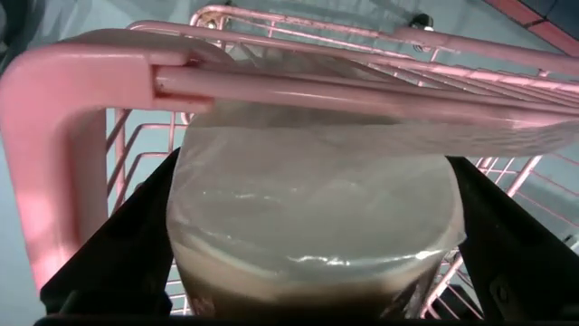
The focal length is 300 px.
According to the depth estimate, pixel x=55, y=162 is 7.4 cm from the camera.
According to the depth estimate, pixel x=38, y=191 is 7.5 cm from the camera.
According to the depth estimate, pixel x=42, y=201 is 7.7 cm from the camera.
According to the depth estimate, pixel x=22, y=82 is 6.4 cm from the camera.
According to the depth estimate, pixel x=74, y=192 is 8.1 cm from the camera.
